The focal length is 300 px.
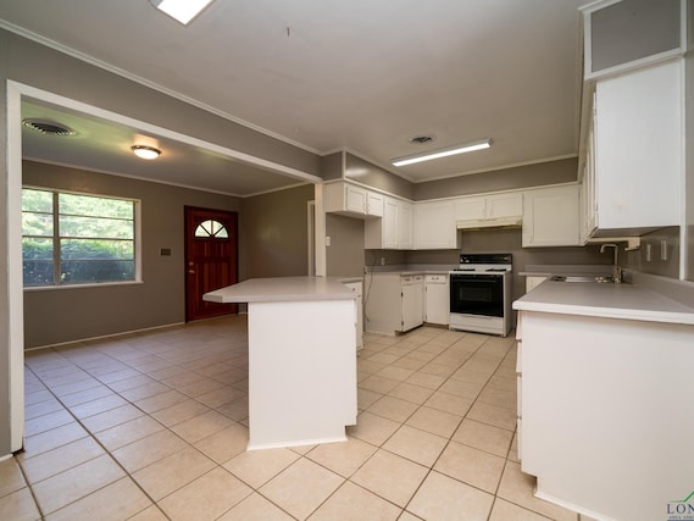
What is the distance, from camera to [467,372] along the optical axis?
2.91 meters

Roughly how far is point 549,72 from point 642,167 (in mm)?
1228

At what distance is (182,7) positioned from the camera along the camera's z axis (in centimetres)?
170

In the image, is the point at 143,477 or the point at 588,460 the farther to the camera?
the point at 143,477

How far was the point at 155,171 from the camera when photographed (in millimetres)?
4806

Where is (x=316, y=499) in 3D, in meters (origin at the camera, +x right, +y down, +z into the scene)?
(-0.14, 1.12, 1.42)

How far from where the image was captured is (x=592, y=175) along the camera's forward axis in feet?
6.10

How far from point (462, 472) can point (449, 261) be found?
13.1 ft

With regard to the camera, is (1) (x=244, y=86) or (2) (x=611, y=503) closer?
(2) (x=611, y=503)

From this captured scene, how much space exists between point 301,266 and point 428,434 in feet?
12.7

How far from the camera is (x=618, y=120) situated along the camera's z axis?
1506 millimetres

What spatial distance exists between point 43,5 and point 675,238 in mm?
3588

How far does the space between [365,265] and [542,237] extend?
8.43ft

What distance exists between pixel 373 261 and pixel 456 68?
9.96 ft

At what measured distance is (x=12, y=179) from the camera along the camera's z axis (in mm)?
1854

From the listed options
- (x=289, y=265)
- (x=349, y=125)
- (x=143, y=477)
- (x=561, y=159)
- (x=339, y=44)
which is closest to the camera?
(x=143, y=477)

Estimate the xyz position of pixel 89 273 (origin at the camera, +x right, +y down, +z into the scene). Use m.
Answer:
(-3.85, 0.20, 4.70)

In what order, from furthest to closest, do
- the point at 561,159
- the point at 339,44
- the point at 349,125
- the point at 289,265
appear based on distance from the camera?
1. the point at 289,265
2. the point at 561,159
3. the point at 349,125
4. the point at 339,44

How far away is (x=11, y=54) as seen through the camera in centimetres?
187

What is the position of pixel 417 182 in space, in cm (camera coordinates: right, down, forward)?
(127, -139, 528)

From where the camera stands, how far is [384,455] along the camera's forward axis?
67.9 inches

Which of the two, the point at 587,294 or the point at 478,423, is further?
the point at 478,423

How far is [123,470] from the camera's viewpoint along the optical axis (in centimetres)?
170
